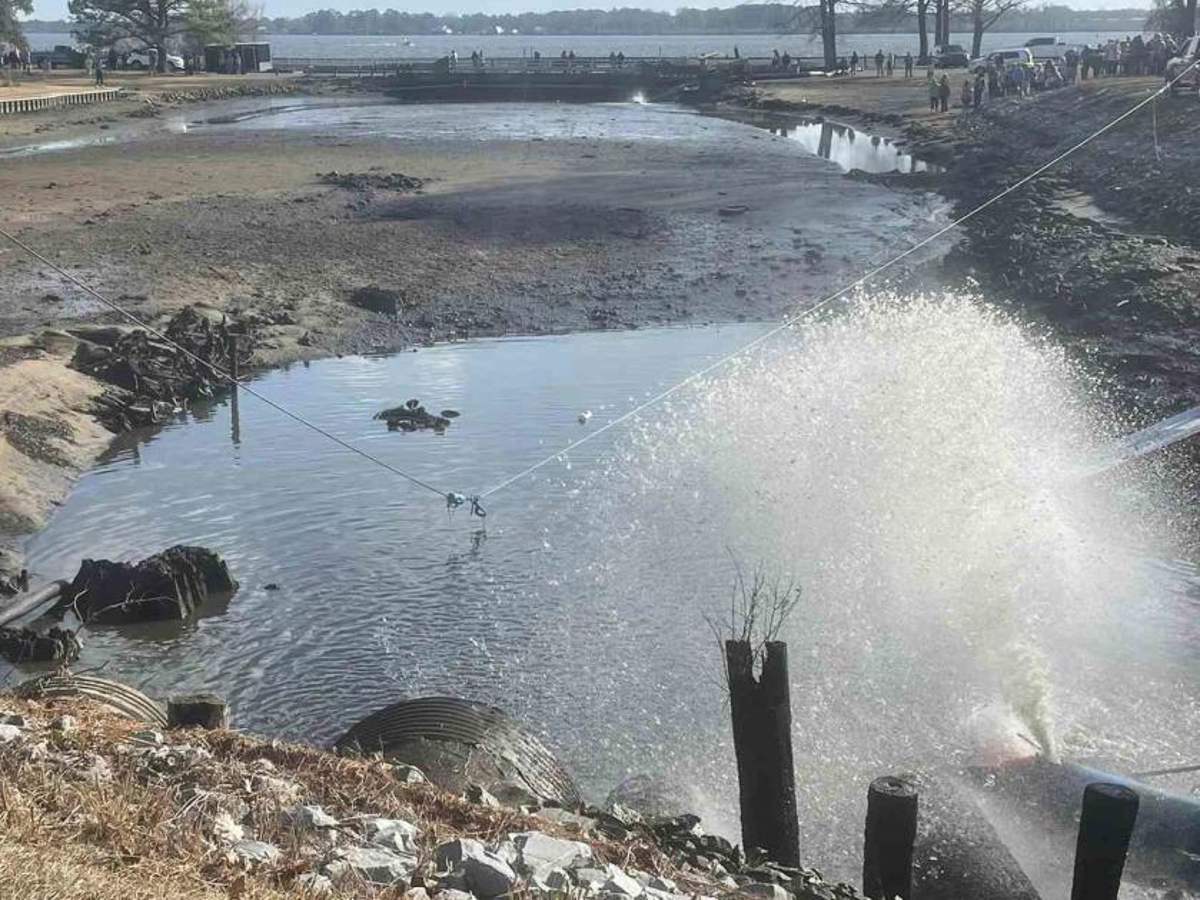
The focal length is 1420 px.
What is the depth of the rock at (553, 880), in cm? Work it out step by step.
Opposite edges: (527, 882), (571, 882)
Physical span ≈ 20.4 cm
Span in pixels = 571 - 527 = 44 px
Distance from the camera = focal length × physical span / span in pixels = 1420 × 20.4 / 44 = 658.4 cm
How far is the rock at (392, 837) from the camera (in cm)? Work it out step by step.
Opposite edges: (365, 831), (417, 835)
Physical span ≈ 25.8 cm
Span in pixels = √((417 - 365)² + (835 - 831)²) = 52 px
Distance from the camera = focal length × physical span / span in pixels = 1420 × 25.8 / 52 = 704.5 cm
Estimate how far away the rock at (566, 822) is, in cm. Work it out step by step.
Opposite edges: (532, 815), (590, 831)
Physical span ≈ 35.6 cm
Span in pixels = √((590 - 532)² + (831 - 815)²) = 60 px
Distance from the camera = focal length × physical span / span in pixels = 1420 × 35.6 / 60 = 842.5 cm
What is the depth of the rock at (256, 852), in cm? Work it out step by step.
Opposite edges: (231, 849), (281, 855)
Physical span ≈ 23.1 cm
Span in pixels = √((281 - 231)² + (855 - 849)²) = 50 px
Distance from the camera = focal length × physical span / span in pixels = 1420 × 23.1 / 50 = 656.0 cm
